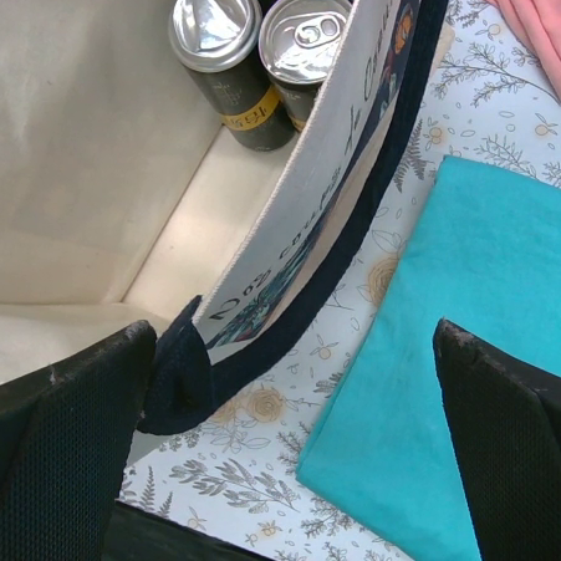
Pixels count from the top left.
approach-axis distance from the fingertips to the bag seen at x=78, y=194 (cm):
15.7
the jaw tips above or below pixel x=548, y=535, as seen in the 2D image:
above
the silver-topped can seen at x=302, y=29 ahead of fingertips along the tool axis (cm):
18.2
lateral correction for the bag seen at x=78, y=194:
left
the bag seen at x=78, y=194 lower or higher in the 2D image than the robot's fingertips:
higher
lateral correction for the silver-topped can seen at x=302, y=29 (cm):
right: 0.4
